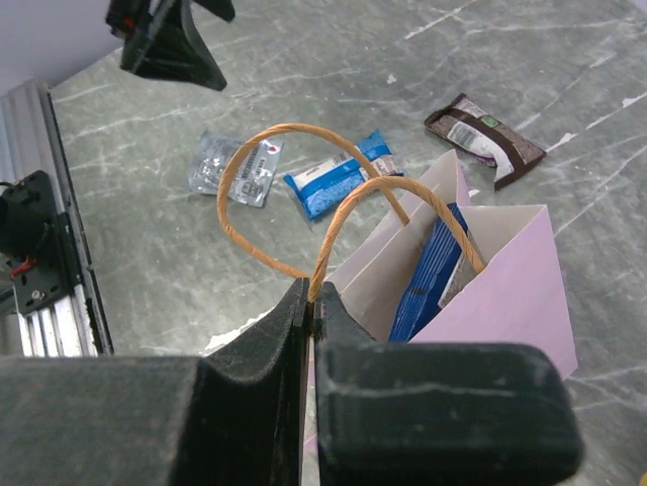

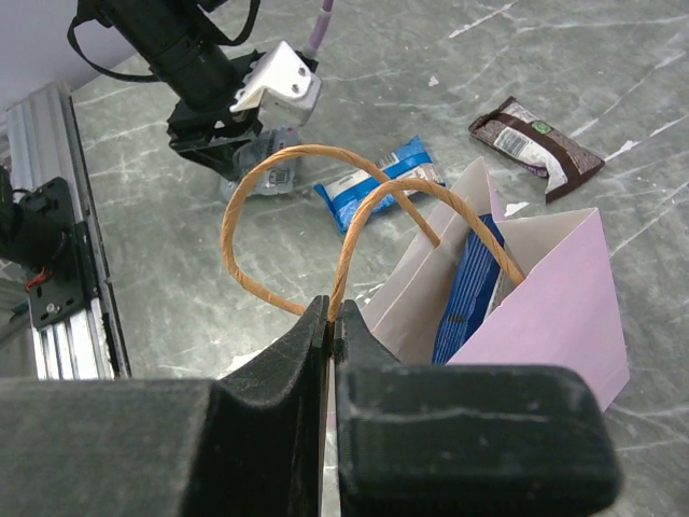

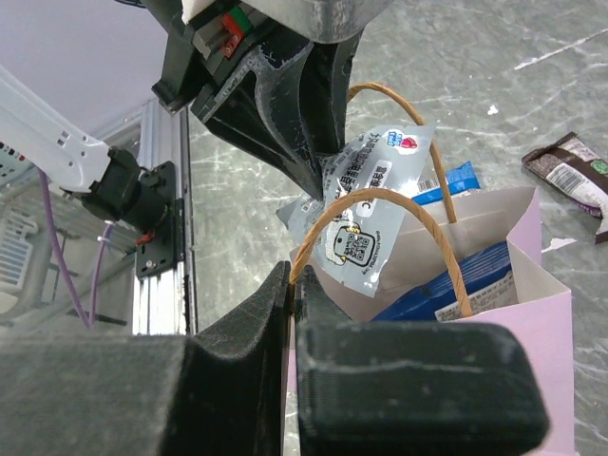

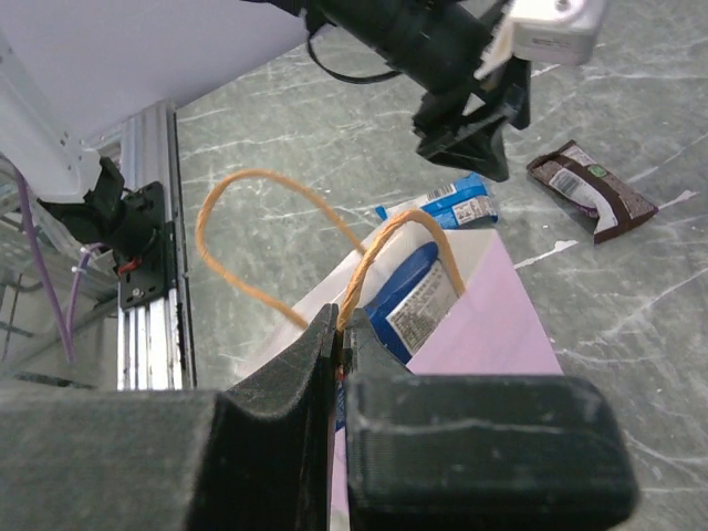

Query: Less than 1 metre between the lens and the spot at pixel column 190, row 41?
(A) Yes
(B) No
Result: (A) Yes
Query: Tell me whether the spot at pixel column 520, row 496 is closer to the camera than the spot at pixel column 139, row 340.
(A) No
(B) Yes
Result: (B) Yes
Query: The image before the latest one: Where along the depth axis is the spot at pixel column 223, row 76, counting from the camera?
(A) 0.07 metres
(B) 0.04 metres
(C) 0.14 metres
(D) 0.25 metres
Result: (C) 0.14 metres
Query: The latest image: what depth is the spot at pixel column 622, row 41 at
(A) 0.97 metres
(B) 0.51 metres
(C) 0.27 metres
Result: (B) 0.51 metres
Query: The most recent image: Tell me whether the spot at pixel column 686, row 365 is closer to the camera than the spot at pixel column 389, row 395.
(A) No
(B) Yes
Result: (A) No
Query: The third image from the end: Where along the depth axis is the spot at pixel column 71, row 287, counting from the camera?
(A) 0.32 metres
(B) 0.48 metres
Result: (B) 0.48 metres
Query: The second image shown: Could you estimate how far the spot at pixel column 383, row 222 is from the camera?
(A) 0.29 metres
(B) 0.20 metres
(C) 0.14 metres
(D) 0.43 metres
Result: (D) 0.43 metres
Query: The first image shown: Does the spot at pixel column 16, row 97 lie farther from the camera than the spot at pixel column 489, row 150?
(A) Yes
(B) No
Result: (A) Yes
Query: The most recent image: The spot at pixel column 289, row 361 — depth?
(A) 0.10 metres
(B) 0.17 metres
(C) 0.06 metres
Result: (A) 0.10 metres
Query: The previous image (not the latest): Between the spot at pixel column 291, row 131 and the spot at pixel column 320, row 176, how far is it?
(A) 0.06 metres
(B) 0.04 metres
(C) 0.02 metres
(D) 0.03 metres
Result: (B) 0.04 metres
